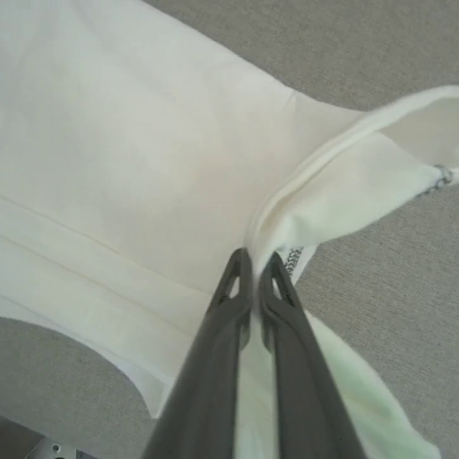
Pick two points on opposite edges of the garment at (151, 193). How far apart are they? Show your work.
True span ≈ 20.0 cm
Endpoints: (108, 359), (194, 30)
Span in the image = √((194 − 108)² + (359 − 30)²) = 340 px
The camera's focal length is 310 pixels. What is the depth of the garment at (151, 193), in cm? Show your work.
Depth = focal length × true span ÷ span in the image = 310 × 20.0 ÷ 340 = 18.2 cm
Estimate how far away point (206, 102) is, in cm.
18.2
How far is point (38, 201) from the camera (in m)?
0.179
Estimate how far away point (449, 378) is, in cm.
19.8
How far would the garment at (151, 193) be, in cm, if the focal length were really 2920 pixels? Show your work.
Depth = focal length × true span ÷ span in the image = 2920 × 20.0 ÷ 340 = 171.8 cm
